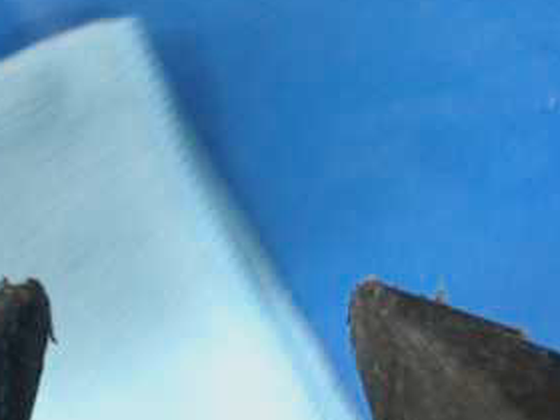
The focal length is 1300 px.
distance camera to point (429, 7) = 27.2 cm
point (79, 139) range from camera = 25.6 cm
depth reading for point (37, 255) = 24.9 cm
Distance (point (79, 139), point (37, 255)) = 2.5 cm
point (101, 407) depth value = 24.4 cm
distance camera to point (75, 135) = 25.6 cm
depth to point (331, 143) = 26.3 cm
